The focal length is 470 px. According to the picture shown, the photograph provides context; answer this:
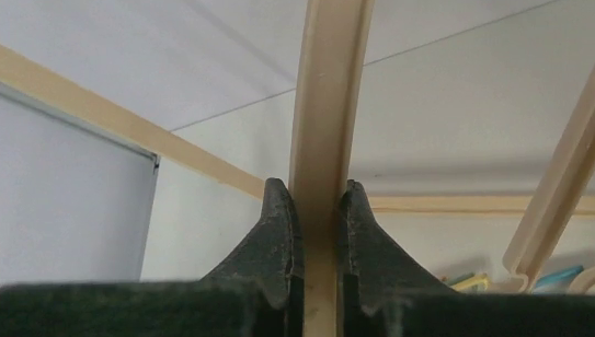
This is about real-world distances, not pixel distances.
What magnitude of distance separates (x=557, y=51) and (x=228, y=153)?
0.51m

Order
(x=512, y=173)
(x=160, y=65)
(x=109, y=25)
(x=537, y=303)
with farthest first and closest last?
(x=160, y=65) → (x=109, y=25) → (x=512, y=173) → (x=537, y=303)

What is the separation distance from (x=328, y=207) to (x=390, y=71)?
0.57m

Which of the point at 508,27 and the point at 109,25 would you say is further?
the point at 109,25

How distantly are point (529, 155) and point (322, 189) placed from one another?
459 millimetres

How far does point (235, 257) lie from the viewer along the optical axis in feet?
0.28

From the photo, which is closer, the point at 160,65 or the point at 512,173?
the point at 512,173

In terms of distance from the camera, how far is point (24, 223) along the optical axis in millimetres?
764

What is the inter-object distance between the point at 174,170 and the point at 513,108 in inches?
23.10

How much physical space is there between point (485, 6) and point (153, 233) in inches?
25.33

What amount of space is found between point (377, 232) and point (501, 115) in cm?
49.4

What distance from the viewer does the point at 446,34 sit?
1.995ft

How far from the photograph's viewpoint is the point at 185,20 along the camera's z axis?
603mm

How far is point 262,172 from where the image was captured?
734 mm

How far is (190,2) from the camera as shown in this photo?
57.3cm

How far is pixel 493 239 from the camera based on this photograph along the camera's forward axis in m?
0.50

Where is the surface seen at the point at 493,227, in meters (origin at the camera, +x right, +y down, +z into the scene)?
(0.212, 0.063, 0.503)

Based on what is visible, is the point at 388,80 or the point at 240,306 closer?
the point at 240,306

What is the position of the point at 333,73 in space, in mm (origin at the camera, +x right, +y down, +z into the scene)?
(8, -22, 107)

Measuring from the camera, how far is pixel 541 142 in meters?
0.50

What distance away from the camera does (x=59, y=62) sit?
2.335 ft

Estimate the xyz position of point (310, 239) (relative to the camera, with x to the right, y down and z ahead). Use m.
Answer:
(0.003, 0.014, 0.098)

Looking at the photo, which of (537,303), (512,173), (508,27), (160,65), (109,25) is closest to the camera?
(537,303)
